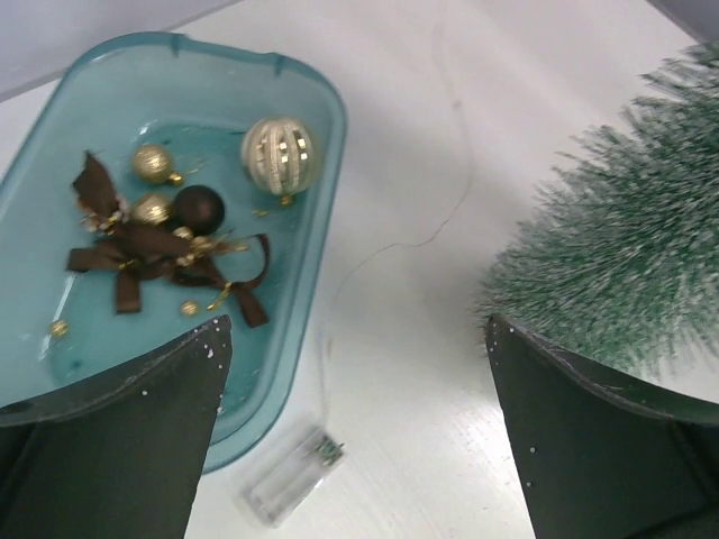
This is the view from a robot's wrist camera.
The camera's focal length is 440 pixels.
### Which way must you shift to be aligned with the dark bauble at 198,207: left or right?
Left!

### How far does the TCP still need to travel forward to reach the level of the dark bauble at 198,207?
Roughly 21.4 cm ahead of the tips.

